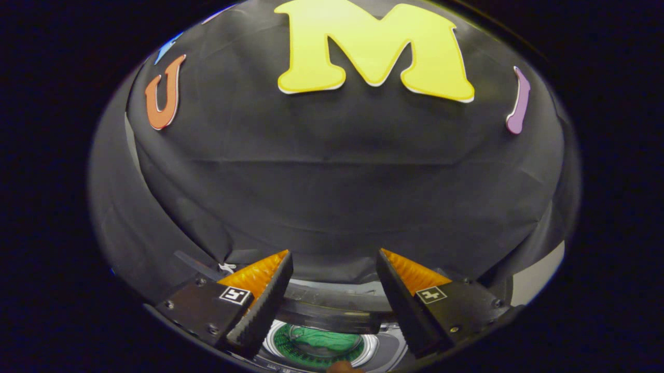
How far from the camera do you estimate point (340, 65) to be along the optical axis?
219 mm

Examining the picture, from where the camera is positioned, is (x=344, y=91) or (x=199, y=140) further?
(x=199, y=140)

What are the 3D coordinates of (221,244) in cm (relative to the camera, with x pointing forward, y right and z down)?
(65.3, -58.5, 32.4)

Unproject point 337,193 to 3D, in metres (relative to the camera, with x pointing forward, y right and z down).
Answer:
(0.430, 0.001, 0.014)

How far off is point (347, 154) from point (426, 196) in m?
0.253

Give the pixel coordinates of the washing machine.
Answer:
(384, 346)

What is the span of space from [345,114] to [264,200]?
36.3cm

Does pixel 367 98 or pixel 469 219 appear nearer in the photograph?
pixel 367 98

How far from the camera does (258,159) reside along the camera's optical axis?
0.378m

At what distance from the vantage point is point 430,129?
0.955 ft

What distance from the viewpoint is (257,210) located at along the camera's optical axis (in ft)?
1.651

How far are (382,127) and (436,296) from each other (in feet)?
1.064

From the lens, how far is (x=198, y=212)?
0.528 metres

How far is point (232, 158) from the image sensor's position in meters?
0.379

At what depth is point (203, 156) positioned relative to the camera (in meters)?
0.375

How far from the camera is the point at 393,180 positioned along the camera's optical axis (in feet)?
1.284

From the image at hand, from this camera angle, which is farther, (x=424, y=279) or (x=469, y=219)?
(x=469, y=219)

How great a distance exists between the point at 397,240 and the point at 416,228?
84mm
